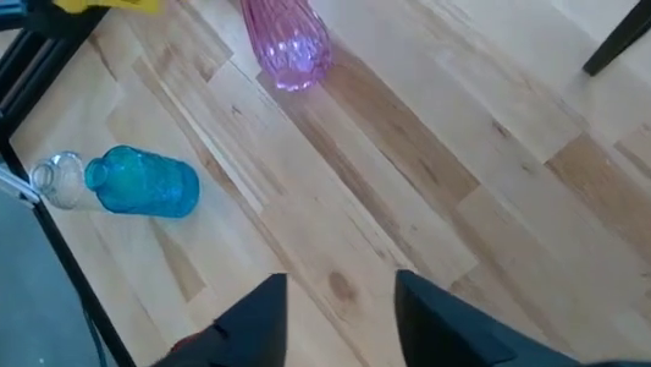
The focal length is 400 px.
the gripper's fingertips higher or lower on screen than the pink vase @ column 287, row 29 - lower
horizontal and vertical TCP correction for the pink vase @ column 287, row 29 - left by 2.5 centimetres / up by 8.7 centimetres
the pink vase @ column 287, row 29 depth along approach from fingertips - 25.6 centimetres
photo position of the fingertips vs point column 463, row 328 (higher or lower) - higher
